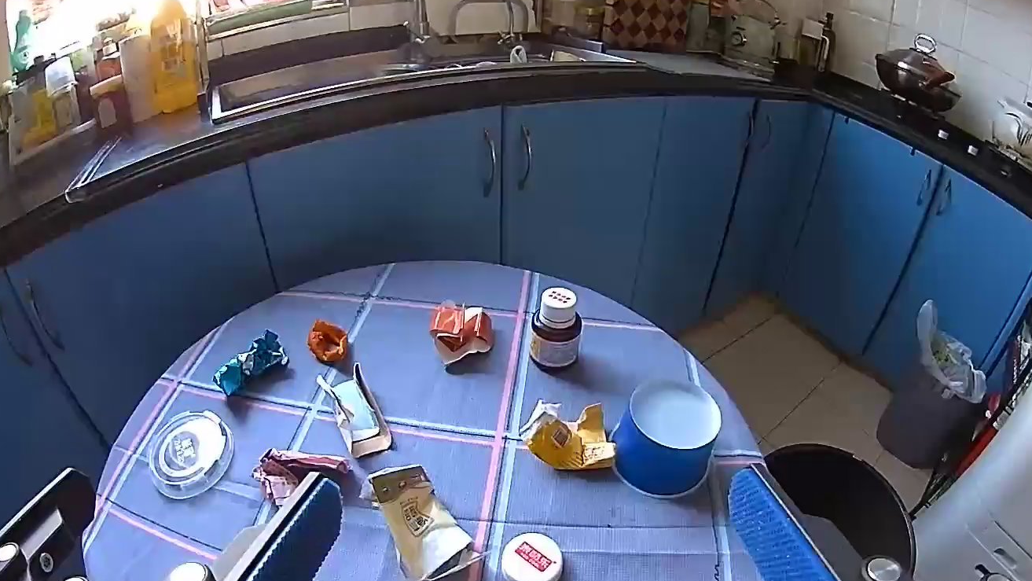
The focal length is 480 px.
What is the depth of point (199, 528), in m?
0.279
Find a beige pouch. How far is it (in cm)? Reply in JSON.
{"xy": [432, 547], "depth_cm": 28.3}
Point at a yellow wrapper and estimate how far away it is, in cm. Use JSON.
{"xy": [567, 447], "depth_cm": 35.4}
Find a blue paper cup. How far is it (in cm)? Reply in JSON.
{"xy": [668, 430], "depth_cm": 32.3}
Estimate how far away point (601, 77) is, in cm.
72.7
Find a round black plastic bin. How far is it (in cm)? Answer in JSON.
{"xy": [830, 483], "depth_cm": 46.5}
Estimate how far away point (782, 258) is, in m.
1.472
